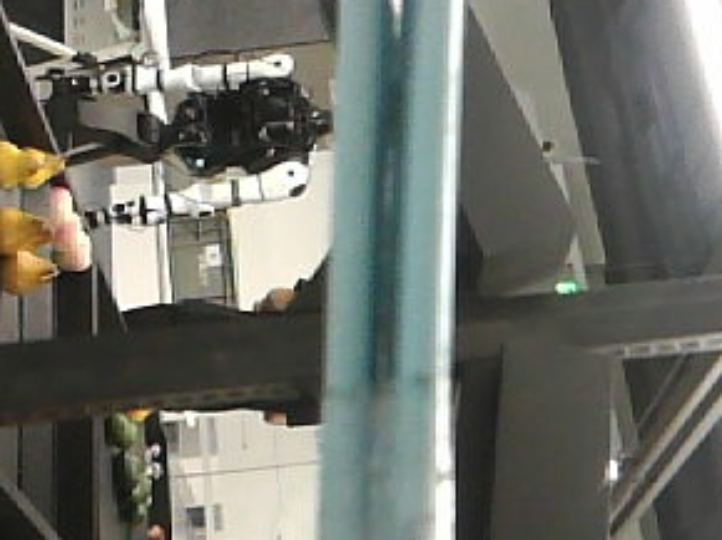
**Question:** The spot at pixel 548,192 and the spot at pixel 374,459: which is further from the camera?
[1] the spot at pixel 374,459 [2] the spot at pixel 548,192
**Answer:** 2

**Question:** When you look at this photo, can you tell me which of the two, the spot at pixel 332,521 or the spot at pixel 215,386, is positioned farther away from the camera that took it?
[1] the spot at pixel 332,521 [2] the spot at pixel 215,386
**Answer:** 2

**Question:** If you stretched a string from the spot at pixel 215,386 straight to the spot at pixel 474,252, how long would it be?
[1] 188 mm [2] 282 mm
**Answer:** 2

**Question:** Is the spot at pixel 441,225 nearer the camera than the spot at pixel 474,252 is?
[1] No [2] Yes
**Answer:** 2

**Question:** At what distance from the camera does the spot at pixel 270,386 appear?
[1] 642 mm [2] 1072 mm
**Answer:** 2

**Question:** Please estimate how far the spot at pixel 548,192 lies from the spot at pixel 441,225.
[1] 1157 mm [2] 177 mm [3] 619 mm [4] 331 mm
**Answer:** 1

